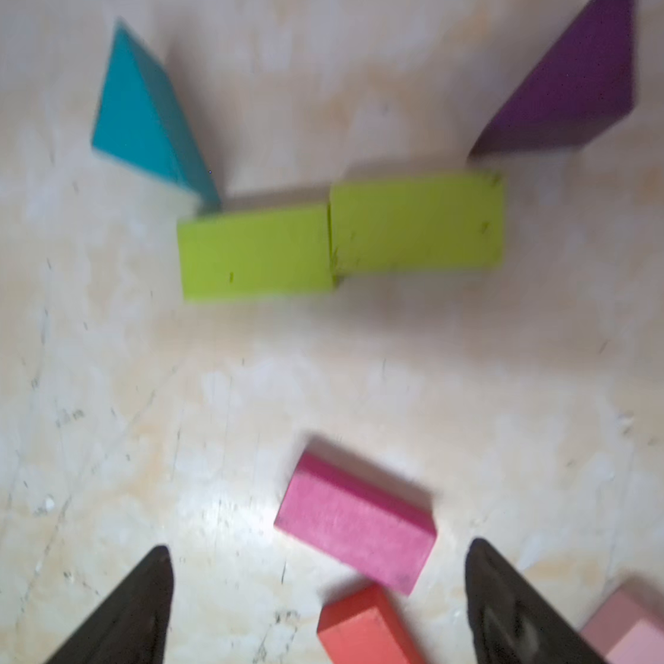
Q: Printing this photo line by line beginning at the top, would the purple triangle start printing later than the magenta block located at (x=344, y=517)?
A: No
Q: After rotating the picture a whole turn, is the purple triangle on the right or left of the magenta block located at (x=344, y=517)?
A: Right
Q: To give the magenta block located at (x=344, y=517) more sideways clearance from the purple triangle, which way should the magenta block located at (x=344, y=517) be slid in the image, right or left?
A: Left
